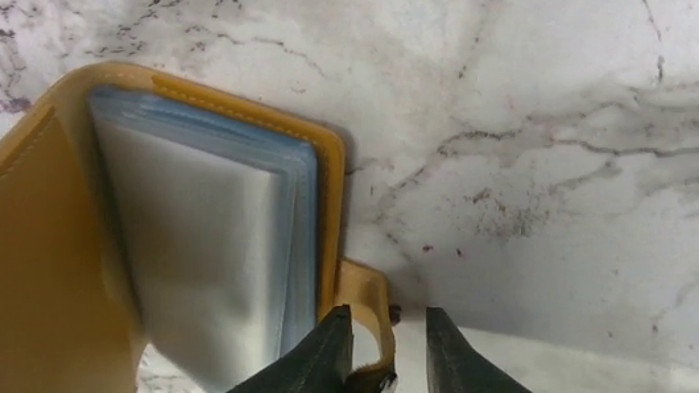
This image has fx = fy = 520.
Which way should I jog the tool to line it up with the card holder at (x=63, y=327), left or right? -> left
Please tell me the depth of the card holder at (x=63, y=327) as seen from the camera. -> about 5 inches
